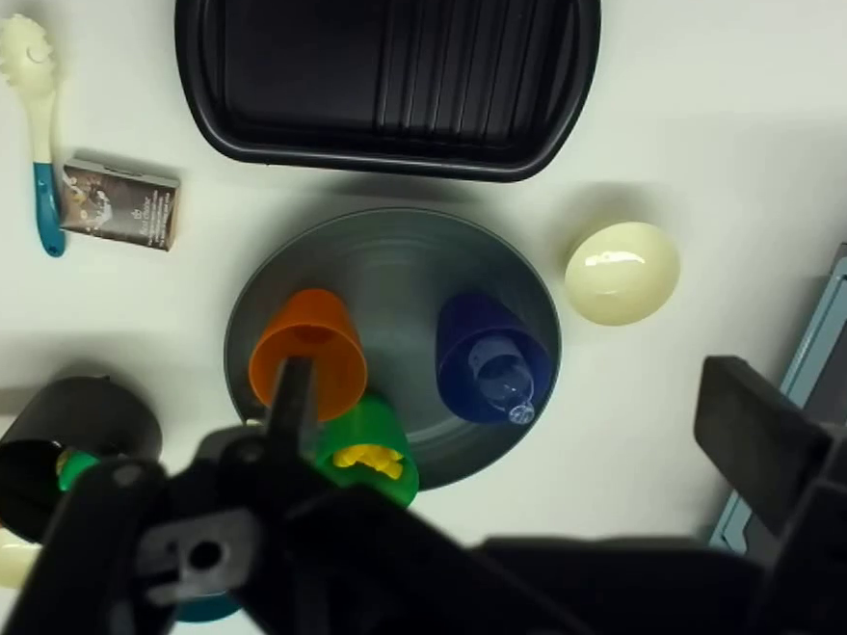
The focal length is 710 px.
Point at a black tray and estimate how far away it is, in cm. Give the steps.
Location: (383, 55)
Edges: (177, 61), (595, 61)
Size in pixels = 595 − 177 = 418 px
True size ≈ 25.4 cm
Distance from the camera = focal length × true size / size in pixels = 710 × 25.4 / 418 = 43.1 cm
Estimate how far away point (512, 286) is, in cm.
50.9
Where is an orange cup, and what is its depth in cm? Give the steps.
Location: (319, 308)
Edges: (261, 337), (366, 368)
Size in pixels = √((366 − 261)² + (368 − 337)²) = 109 px
True size ≈ 7.6 cm
Distance from the camera = focal length × true size / size in pixels = 710 × 7.6 / 109 = 49.5 cm
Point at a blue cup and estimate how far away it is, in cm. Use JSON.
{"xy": [477, 318], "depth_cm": 47.7}
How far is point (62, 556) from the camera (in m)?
0.09
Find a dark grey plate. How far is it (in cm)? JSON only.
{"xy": [396, 257], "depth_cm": 52.0}
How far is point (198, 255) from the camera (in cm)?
52.1
